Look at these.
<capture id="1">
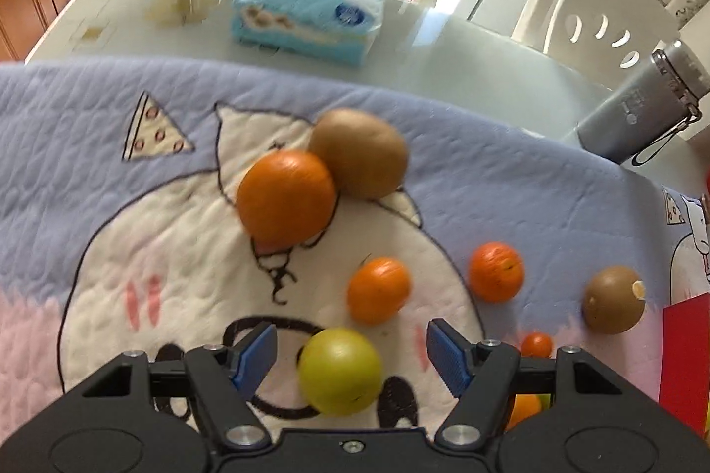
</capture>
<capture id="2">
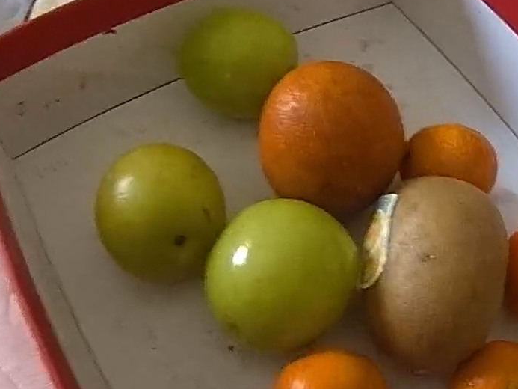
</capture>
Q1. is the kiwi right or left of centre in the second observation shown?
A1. Right.

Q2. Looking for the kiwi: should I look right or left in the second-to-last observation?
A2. Right.

